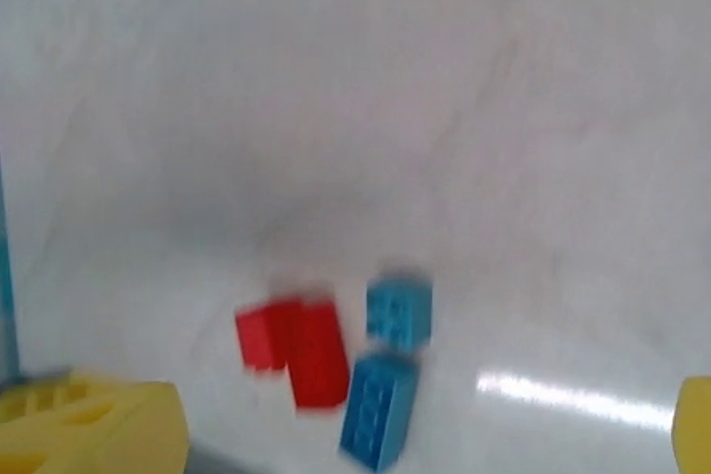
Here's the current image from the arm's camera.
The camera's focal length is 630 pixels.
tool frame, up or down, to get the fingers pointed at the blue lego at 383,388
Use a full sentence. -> In the gripper frame, the vertical direction toward the blue lego at 383,388 is down.
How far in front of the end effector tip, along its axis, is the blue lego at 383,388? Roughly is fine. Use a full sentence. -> The along-axis distance from the fingertips to the blue lego at 383,388 works out to 19 centimetres.
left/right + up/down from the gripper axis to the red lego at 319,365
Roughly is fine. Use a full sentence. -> The alignment correction needed for the red lego at 319,365 in the gripper frame is 6 centimetres left and 20 centimetres down.
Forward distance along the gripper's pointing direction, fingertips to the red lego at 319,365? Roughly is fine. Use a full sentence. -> The fingertips would come level with the red lego at 319,365 after a forward move of 22 centimetres.
